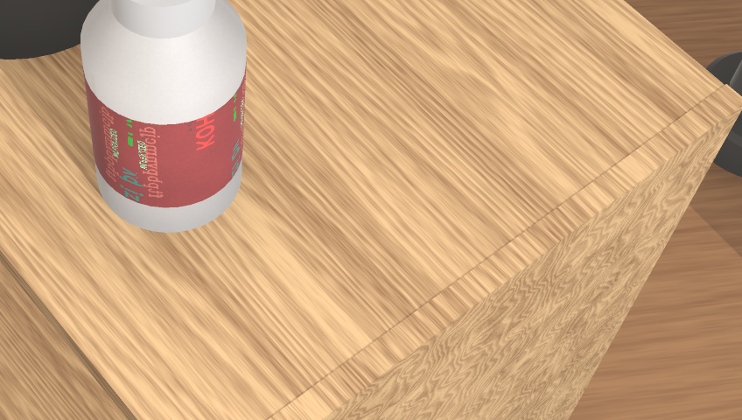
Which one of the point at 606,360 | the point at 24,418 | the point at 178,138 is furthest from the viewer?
the point at 606,360

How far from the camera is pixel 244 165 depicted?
0.44 m

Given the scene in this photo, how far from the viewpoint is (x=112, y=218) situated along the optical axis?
0.42 metres

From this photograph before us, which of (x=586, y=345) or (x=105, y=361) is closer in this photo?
(x=105, y=361)

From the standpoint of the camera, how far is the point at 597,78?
481mm

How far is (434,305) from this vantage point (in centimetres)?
41.9

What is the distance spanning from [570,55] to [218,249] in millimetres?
157

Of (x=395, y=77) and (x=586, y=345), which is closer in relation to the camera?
(x=395, y=77)

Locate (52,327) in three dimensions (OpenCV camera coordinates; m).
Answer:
(-0.181, 0.067, 0.731)

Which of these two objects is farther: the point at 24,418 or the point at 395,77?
the point at 24,418

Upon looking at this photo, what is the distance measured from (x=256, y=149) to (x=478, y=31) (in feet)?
0.33

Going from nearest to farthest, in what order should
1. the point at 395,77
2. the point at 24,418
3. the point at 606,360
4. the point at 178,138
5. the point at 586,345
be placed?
the point at 178,138 → the point at 395,77 → the point at 586,345 → the point at 24,418 → the point at 606,360

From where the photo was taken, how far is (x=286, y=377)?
400mm

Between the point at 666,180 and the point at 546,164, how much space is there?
56mm

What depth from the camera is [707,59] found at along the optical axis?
2.992 ft

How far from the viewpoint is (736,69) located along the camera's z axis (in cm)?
86.2

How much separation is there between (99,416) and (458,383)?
29.2 cm

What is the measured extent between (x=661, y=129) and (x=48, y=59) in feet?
0.73

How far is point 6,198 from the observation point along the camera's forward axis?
1.393 ft

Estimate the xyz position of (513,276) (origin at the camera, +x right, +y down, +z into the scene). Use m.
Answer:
(0.047, 0.022, 0.429)

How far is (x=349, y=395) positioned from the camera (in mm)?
398

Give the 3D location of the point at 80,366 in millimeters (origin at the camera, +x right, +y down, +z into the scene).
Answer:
(-163, 87, 720)

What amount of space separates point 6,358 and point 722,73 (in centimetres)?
49.1
